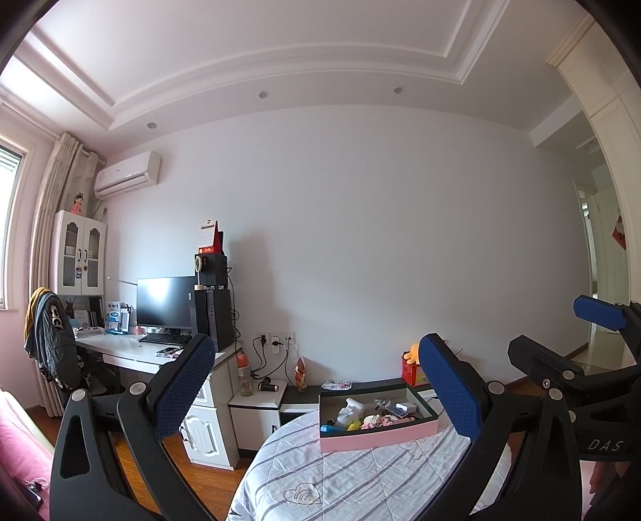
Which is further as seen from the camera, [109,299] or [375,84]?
[109,299]

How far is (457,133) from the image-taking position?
5.724 feet

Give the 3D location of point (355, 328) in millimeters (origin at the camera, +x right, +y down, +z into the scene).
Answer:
(270, 426, 1586)

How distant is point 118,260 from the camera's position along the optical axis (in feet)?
5.637

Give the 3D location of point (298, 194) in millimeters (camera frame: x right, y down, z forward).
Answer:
(-116, -498, 1712)

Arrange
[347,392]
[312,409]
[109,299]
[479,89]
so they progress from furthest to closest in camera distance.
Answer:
[109,299]
[479,89]
[312,409]
[347,392]

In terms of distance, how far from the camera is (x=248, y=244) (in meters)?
1.678

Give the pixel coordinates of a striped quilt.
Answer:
(353, 477)

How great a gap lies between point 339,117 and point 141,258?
6.660ft

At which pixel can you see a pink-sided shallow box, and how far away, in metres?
[377, 435], 0.436 metres

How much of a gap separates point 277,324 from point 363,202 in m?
1.033

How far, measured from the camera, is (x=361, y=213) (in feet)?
5.514

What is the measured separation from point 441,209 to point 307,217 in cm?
101.5

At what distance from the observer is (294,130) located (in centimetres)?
177.9

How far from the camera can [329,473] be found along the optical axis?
0.353 metres

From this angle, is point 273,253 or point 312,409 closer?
point 312,409

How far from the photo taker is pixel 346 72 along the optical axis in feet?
4.552

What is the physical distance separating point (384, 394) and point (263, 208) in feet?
4.708

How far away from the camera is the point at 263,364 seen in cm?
156.0
